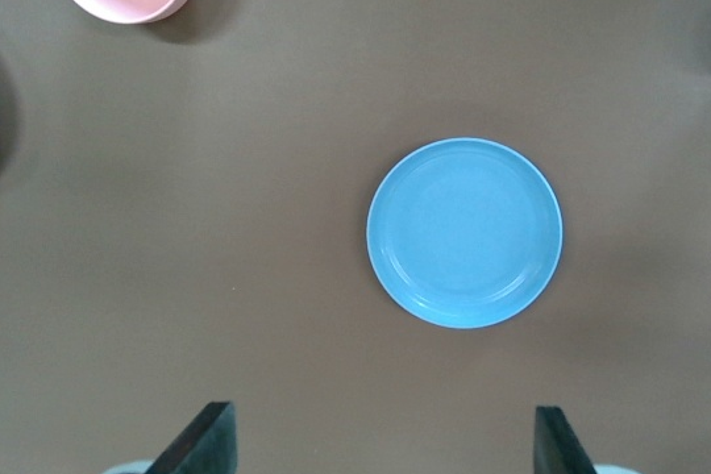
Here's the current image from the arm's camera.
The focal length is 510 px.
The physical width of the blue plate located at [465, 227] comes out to 198 mm.
